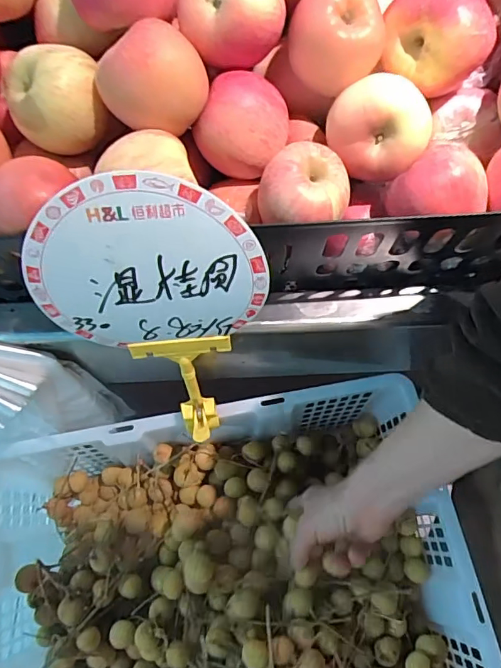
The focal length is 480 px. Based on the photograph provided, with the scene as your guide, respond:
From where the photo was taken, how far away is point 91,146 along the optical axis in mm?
377

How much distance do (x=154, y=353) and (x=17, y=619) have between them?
355 mm

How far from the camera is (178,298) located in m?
0.35

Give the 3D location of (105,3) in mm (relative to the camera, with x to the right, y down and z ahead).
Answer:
(-99, -226, 327)

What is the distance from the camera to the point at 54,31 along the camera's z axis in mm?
390

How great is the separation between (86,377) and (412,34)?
0.41m

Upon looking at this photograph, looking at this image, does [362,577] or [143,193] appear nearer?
[143,193]

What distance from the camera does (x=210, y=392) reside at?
20.61 inches

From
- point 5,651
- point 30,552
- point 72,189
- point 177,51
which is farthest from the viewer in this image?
point 30,552

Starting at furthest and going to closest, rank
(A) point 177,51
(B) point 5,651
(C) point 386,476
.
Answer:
(B) point 5,651 → (C) point 386,476 → (A) point 177,51

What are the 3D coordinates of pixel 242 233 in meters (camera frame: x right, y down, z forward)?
(-0.005, -0.066, 0.313)

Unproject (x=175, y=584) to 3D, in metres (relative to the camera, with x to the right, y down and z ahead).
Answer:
(-0.077, 0.257, 0.492)

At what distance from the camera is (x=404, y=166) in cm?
35.0

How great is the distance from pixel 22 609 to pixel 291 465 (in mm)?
340

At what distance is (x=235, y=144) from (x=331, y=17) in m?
0.10

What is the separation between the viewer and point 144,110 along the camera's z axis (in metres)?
0.33

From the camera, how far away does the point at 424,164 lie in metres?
0.34

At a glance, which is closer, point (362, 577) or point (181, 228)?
point (181, 228)

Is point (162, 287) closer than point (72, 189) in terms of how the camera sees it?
No

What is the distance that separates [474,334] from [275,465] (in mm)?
316

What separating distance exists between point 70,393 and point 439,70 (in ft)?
1.44

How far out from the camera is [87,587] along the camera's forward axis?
1.691 feet

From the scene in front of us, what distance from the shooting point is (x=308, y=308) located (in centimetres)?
42.2
